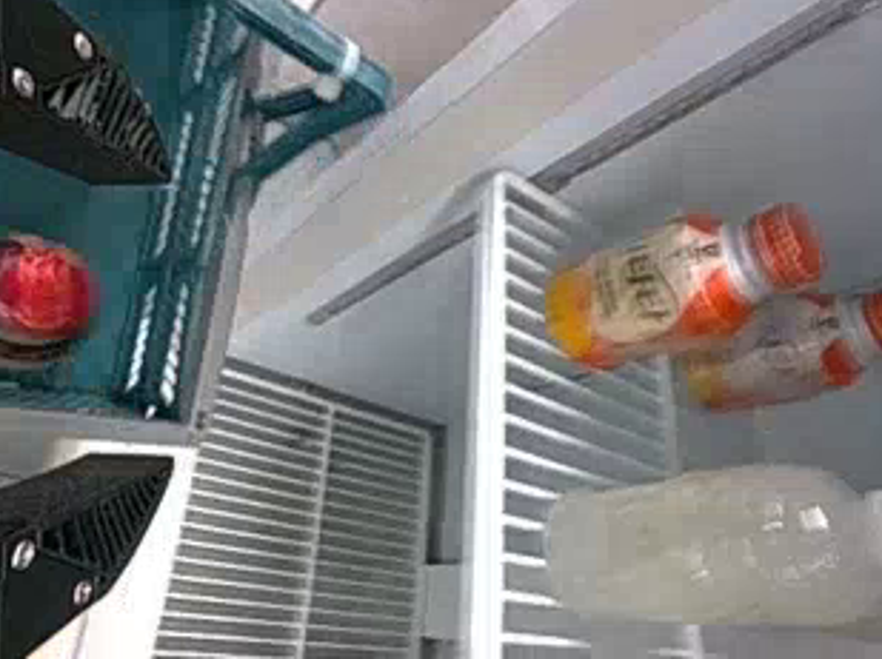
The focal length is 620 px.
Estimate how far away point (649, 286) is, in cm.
31.2
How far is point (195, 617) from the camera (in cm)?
63.5
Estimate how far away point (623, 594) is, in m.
0.273
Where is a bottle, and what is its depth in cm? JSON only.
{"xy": [660, 295], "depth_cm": 30.8}
